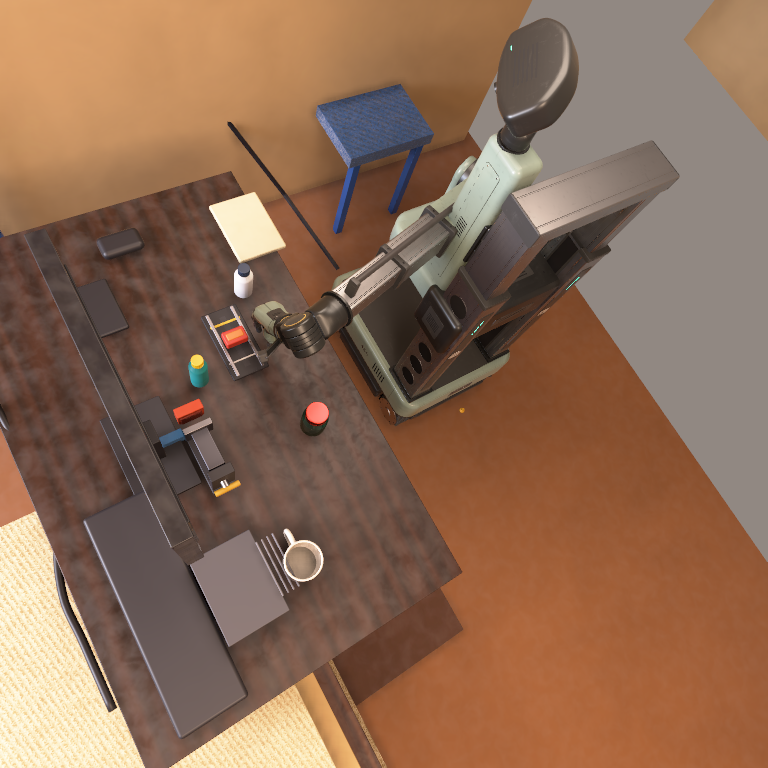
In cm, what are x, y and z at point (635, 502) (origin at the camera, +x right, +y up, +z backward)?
(101.1, -47.6, -236.2)

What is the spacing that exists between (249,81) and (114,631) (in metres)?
1.59

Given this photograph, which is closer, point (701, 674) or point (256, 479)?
point (256, 479)

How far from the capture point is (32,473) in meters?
1.20

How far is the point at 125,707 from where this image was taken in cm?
109.3

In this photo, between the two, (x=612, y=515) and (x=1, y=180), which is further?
(x=612, y=515)

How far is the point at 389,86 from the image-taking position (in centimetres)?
220.9

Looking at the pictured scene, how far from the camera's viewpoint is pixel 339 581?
126.0 cm

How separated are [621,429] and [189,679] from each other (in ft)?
6.43

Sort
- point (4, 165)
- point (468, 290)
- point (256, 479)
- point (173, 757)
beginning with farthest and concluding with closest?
point (4, 165) → point (468, 290) → point (256, 479) → point (173, 757)

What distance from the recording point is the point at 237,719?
1.13m

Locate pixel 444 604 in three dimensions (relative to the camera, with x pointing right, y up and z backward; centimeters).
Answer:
(20.9, -76.1, -202.7)

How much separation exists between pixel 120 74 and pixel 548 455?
1.93 m

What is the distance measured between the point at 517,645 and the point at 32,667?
1.49 meters

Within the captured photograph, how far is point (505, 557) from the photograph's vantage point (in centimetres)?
215.5

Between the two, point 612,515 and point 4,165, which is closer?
point 4,165

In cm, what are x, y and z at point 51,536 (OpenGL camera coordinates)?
(-65.9, -30.2, -116.4)

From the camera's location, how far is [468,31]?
2.17m

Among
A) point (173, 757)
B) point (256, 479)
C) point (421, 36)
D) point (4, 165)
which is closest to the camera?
point (173, 757)

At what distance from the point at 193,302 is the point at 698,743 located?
2251mm

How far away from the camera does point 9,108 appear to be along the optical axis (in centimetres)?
150.8

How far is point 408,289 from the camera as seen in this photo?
7.084 ft

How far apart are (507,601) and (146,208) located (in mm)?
1717
